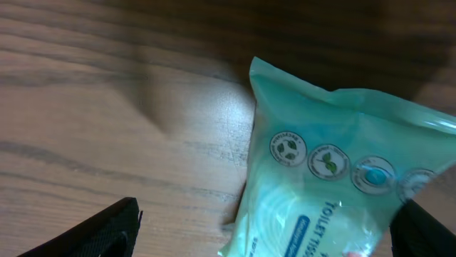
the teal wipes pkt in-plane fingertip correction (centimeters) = 4.5 to the right; 3.1 up
